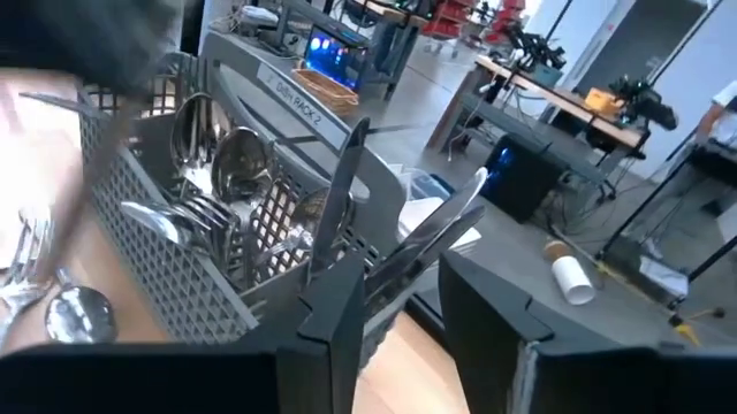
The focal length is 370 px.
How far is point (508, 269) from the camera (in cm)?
216.3
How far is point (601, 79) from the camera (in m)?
3.48
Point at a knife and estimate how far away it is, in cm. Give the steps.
Pixel: (339, 193)
Edge pixels: (314, 273), (364, 118)
Apparent size = √((364 - 314)² + (273 - 118)²) = 163 px
Physical size ≈ 10.2 cm
Distance = focal length × physical size / apparent size = 370 × 10.2 / 163 = 23.2 cm
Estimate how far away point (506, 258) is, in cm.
225.6
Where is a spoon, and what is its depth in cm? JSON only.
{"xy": [81, 317], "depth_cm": 28.2}
